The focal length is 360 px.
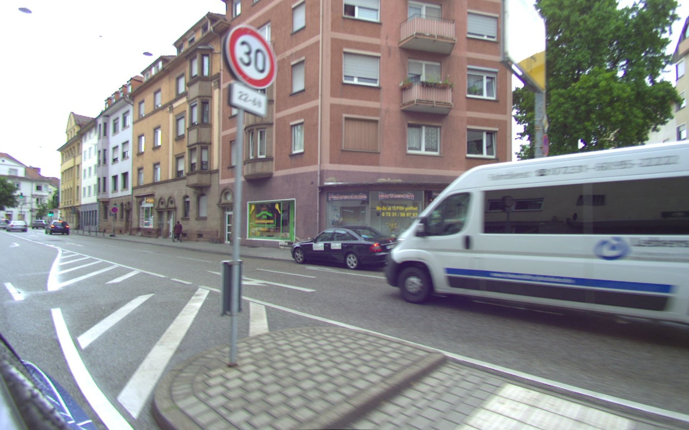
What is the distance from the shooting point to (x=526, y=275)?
5.14 m

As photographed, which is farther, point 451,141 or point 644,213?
point 451,141

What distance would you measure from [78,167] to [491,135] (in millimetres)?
59682

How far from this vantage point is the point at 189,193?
2781 cm

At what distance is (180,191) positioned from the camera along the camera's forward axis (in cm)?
2901

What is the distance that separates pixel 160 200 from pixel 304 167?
63.5ft

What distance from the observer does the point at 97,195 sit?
43.9 m

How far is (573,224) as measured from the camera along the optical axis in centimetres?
485

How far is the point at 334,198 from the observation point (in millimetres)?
16869

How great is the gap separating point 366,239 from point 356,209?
530 centimetres

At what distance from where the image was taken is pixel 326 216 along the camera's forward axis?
17.1 meters

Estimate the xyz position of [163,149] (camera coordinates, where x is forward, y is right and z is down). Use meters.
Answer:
(31.67, -15.58, -5.49)

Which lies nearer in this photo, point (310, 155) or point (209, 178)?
point (310, 155)

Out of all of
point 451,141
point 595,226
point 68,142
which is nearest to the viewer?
point 595,226

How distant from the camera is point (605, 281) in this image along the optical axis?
4.51 meters

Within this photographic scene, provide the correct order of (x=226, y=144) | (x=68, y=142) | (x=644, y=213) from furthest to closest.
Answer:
1. (x=68, y=142)
2. (x=226, y=144)
3. (x=644, y=213)

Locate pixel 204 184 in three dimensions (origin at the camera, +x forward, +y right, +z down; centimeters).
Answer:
(2533, -953, -204)

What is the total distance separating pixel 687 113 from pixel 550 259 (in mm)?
38301

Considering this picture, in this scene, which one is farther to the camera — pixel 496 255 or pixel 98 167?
pixel 98 167

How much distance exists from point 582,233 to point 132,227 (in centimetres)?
4029

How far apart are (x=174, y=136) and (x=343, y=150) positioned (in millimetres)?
18955

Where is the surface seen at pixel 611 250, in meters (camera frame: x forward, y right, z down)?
(4.51, 3.43, 0.45)

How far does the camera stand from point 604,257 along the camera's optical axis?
4554 mm
